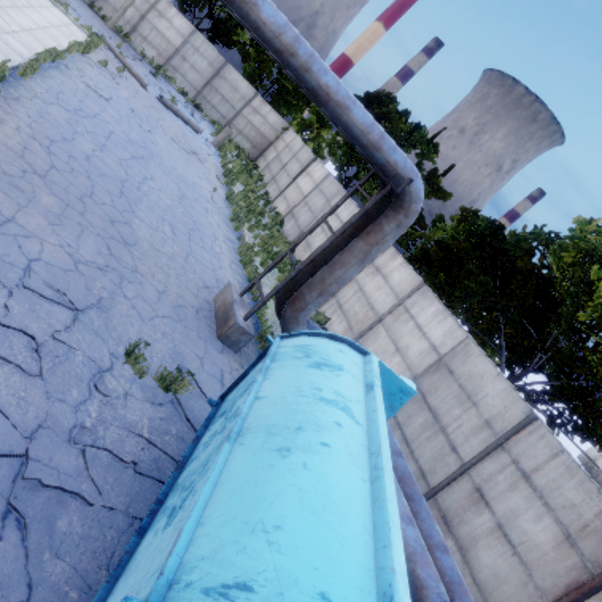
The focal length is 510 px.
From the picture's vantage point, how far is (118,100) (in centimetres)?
1819

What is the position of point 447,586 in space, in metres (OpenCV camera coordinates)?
(2.20, 4.37, 8.78)

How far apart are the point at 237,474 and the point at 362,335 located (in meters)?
13.0

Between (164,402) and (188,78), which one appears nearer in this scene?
(164,402)

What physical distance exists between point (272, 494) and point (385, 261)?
49.9ft

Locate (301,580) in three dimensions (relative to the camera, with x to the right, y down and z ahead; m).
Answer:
(-0.02, 1.60, 3.17)

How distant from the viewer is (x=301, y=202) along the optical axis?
1042 inches

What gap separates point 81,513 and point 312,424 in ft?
8.47

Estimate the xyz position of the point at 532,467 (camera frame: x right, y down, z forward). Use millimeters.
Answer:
(4467, 3179, 10998)

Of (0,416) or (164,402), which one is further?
(164,402)

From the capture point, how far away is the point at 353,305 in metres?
18.2

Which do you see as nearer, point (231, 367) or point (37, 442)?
point (37, 442)

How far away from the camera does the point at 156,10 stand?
1177 inches

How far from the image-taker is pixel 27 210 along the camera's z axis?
822cm

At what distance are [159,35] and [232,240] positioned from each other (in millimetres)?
21489

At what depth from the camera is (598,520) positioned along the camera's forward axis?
9789mm

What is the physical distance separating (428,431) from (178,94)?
26.7 meters

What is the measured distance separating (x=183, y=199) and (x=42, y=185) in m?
6.99

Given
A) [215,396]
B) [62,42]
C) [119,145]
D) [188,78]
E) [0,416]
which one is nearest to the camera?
[0,416]

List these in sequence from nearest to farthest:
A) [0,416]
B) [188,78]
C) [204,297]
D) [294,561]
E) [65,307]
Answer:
1. [294,561]
2. [0,416]
3. [65,307]
4. [204,297]
5. [188,78]

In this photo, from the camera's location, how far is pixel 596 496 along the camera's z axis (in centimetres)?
999

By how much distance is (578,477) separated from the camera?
33.9 ft

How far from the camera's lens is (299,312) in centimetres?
1114
